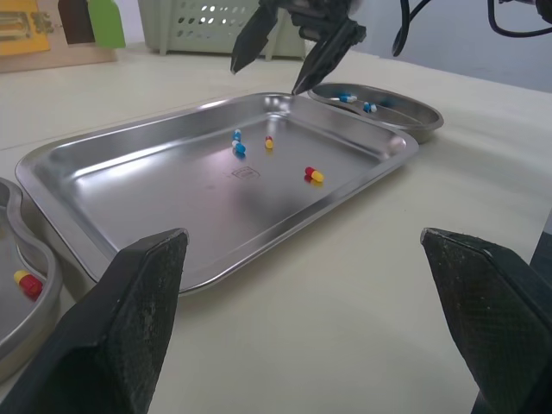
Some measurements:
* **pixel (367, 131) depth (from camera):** 0.357 meters
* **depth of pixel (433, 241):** 0.097 meters
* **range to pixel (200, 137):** 0.357 meters
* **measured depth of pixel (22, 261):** 0.192 meters
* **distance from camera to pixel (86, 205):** 0.251 meters
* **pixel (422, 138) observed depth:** 0.372 meters
